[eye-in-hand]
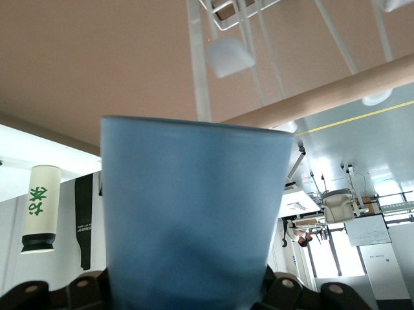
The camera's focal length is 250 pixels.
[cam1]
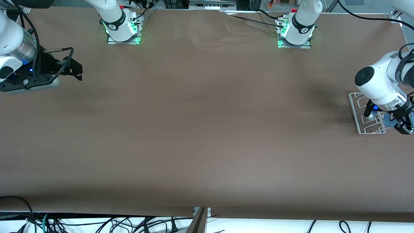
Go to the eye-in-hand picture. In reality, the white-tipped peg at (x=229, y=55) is 1.9 cm wide.
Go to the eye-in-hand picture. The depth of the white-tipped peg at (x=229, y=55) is 11.9 cm.
